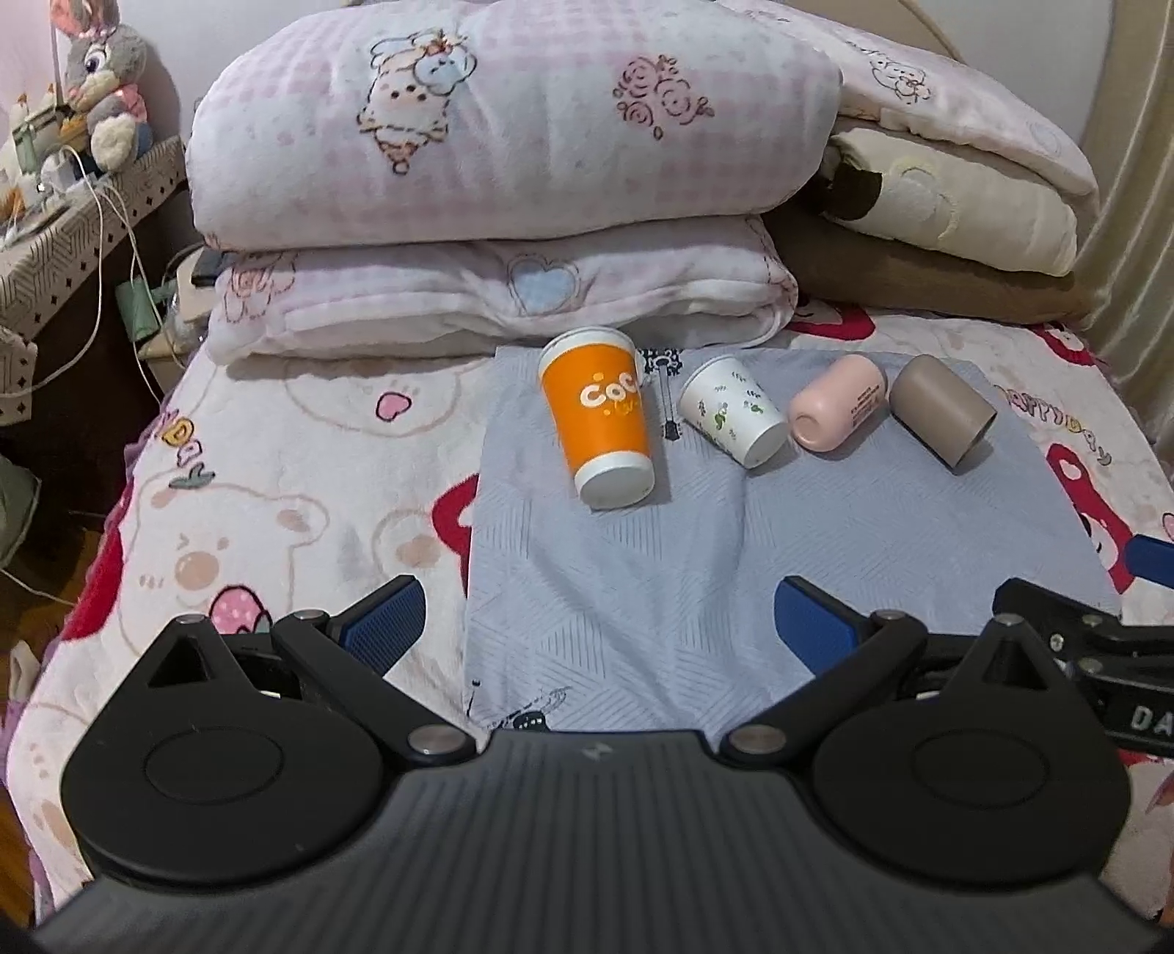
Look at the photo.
Which is the longer object end to end, the orange Coco cup at pixel x=588, y=365 or the small white leaf-print cup at pixel x=723, y=402? Answer in a sentence.
Answer:
The orange Coco cup is larger.
For my lab report, what is the width of the small white leaf-print cup at pixel x=723, y=402? Tell me briefly.
Answer:
6.1 cm, roughly.
Grasp planning: width of the orange Coco cup at pixel x=588, y=365? Answer in a sentence.
Answer:
My estimate is 6.9 cm.
